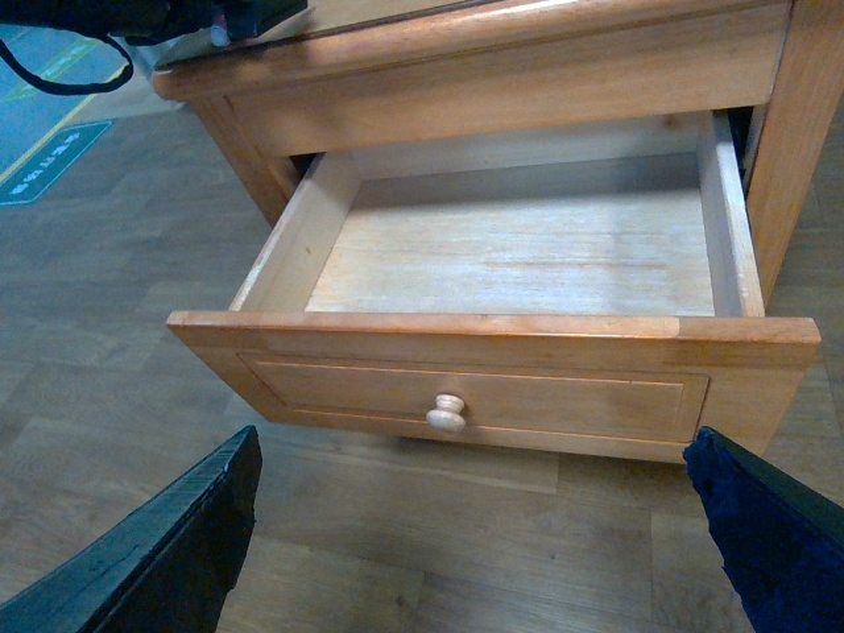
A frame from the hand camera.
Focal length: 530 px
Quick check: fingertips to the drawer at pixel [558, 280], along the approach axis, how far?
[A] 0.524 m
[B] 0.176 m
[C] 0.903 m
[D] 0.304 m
D
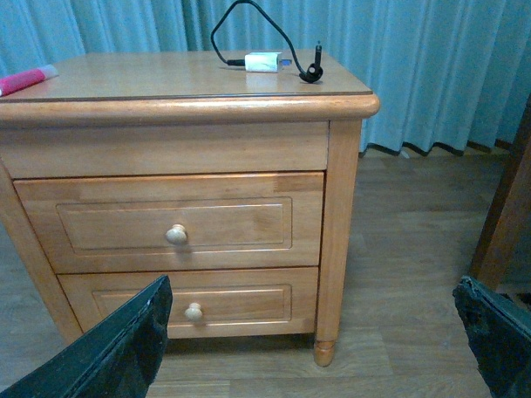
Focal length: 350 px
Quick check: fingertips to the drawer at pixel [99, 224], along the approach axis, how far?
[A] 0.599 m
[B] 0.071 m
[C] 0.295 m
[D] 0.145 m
C
